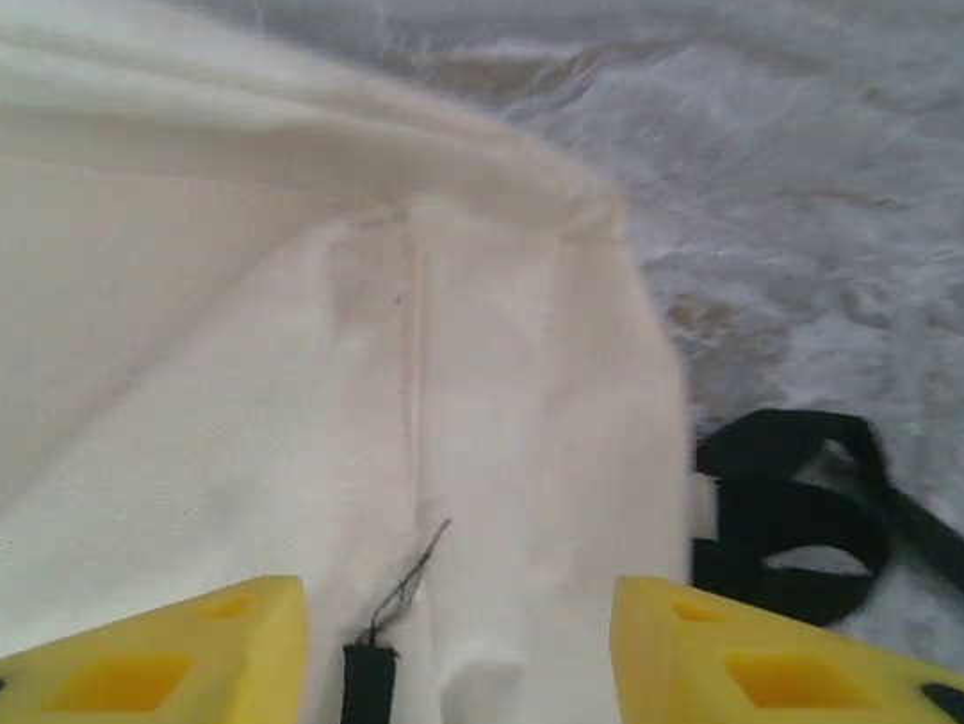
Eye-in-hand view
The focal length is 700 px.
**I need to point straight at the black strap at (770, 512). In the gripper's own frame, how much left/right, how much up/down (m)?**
right 0.094; down 0.061

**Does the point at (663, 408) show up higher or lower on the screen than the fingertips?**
higher

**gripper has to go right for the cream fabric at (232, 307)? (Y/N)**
N

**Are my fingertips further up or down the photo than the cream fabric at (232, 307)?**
down

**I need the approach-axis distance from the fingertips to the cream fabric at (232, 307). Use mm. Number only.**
88

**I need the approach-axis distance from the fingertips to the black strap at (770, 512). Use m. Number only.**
0.099

